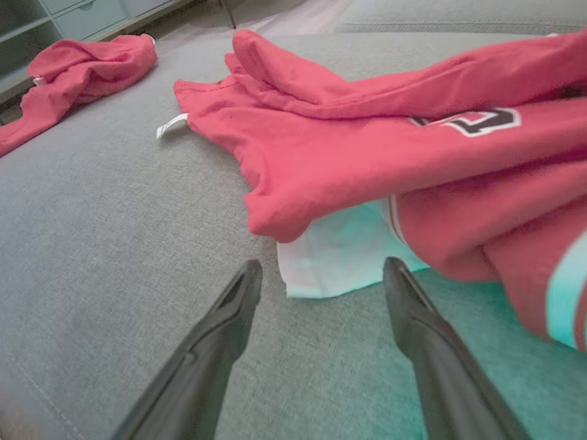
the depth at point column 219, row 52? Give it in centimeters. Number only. 41.6
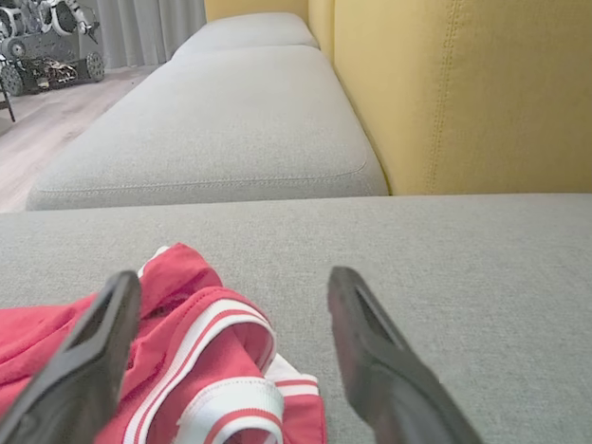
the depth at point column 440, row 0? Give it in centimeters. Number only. 55.6
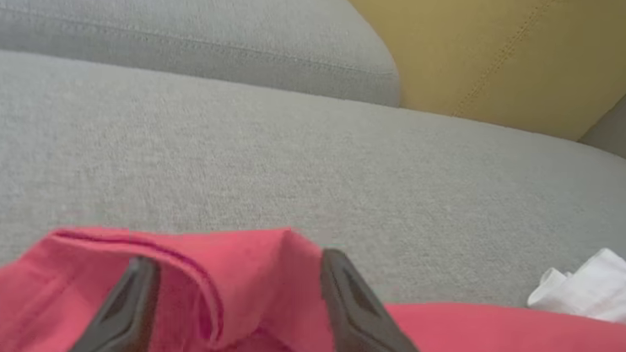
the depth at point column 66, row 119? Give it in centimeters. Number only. 19.3
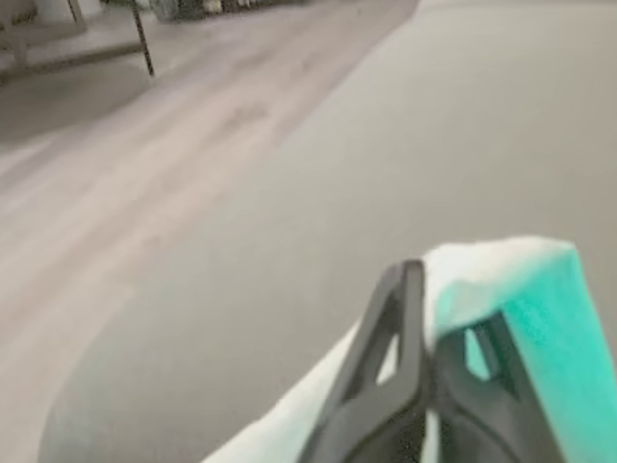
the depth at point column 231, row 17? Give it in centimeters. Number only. 316.1
